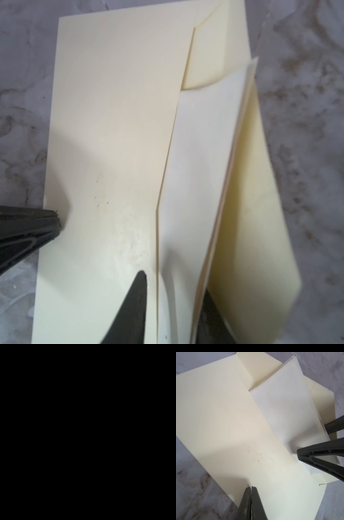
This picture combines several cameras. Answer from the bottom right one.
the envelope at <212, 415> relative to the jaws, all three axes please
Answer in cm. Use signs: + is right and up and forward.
-3.8, 6.4, 3.7

